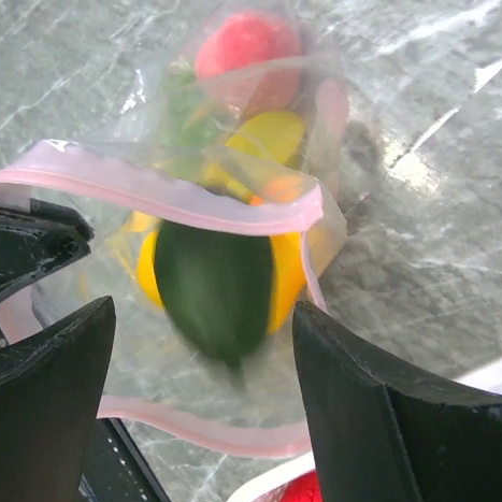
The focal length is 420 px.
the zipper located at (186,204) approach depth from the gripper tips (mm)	9
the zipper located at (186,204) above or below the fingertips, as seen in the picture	above
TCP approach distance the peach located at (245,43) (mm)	200
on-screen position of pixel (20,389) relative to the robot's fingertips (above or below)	below
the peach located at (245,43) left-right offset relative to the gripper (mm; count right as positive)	23
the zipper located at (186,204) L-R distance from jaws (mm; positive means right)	-3
